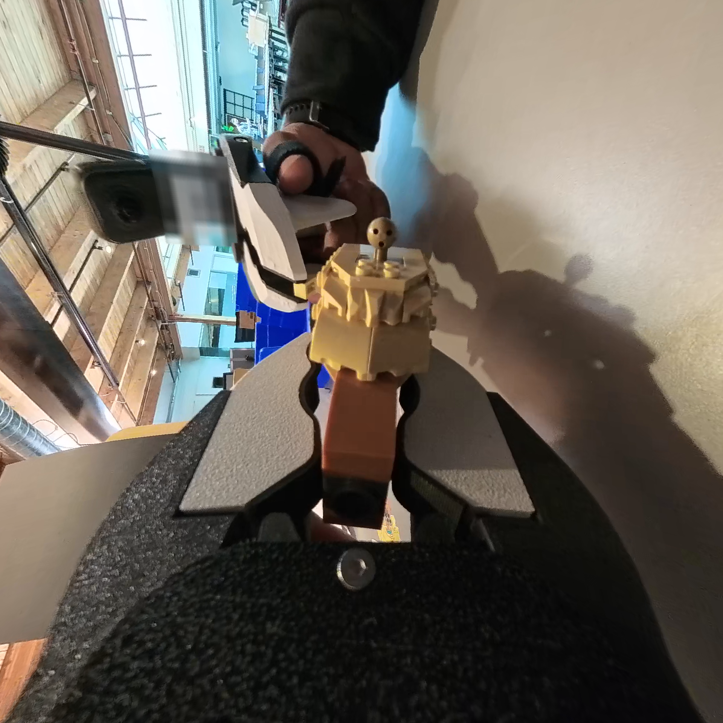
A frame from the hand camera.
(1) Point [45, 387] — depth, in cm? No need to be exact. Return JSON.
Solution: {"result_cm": 292}
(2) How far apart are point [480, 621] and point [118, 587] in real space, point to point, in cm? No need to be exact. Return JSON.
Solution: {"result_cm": 6}
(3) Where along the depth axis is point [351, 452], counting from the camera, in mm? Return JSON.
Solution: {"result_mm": 68}
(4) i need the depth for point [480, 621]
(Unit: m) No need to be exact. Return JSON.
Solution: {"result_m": 0.04}
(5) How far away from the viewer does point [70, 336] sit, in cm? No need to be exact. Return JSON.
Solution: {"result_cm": 407}
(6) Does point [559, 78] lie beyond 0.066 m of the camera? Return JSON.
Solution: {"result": true}
